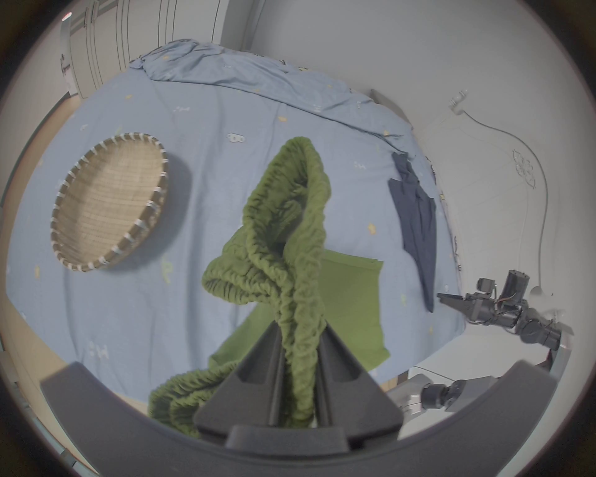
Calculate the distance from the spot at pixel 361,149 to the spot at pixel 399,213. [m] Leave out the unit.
0.291
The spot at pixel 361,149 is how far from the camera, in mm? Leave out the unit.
558
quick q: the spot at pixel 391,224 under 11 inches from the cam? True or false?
false
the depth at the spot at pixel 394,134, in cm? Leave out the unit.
65.0
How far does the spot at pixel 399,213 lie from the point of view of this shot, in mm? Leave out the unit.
517
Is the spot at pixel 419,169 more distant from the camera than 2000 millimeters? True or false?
false
